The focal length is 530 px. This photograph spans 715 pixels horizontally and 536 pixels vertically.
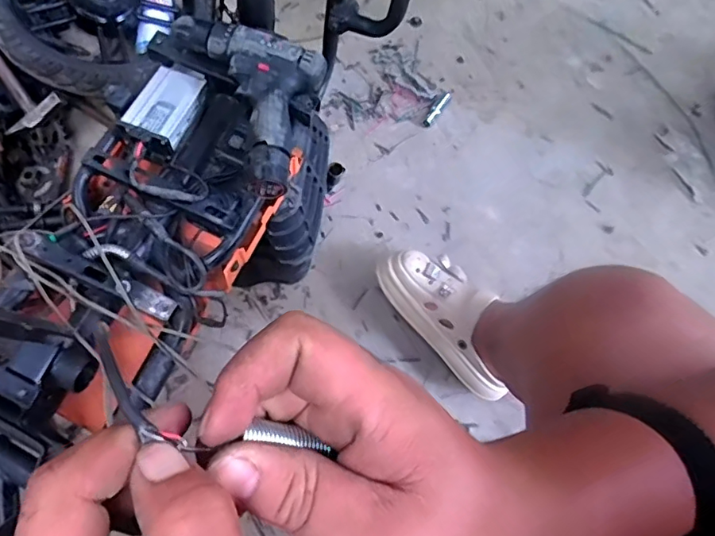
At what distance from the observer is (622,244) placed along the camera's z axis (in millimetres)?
1097

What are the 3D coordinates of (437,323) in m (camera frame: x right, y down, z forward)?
(0.122, 0.087, 0.847)

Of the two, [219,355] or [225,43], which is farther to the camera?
[219,355]

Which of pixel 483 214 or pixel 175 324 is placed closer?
pixel 175 324

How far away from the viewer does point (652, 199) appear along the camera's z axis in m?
1.152

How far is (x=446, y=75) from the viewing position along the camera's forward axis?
1.136 metres

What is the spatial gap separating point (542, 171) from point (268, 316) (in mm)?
634

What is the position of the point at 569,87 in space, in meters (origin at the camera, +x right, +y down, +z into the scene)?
(0.478, -0.413, 1.252)

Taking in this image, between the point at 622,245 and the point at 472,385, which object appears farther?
the point at 622,245

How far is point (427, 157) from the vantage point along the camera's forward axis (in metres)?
1.065

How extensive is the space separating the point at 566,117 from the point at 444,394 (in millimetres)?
701

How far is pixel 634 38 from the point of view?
1368 mm

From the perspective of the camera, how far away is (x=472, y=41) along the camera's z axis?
47.93 inches

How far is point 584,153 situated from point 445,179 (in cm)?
31.6

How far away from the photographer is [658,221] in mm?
1138

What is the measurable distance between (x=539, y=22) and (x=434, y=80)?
1.206ft

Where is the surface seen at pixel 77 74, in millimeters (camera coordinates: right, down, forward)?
(-479, -331, 856)

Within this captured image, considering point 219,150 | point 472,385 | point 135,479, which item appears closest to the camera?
point 135,479

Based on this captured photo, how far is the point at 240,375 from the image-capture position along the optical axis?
0.164 m

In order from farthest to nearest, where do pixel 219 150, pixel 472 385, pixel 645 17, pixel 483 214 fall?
1. pixel 645 17
2. pixel 483 214
3. pixel 472 385
4. pixel 219 150

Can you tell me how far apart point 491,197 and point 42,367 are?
831 mm

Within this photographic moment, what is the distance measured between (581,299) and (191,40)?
0.520 m

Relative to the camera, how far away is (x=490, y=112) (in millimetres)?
1161
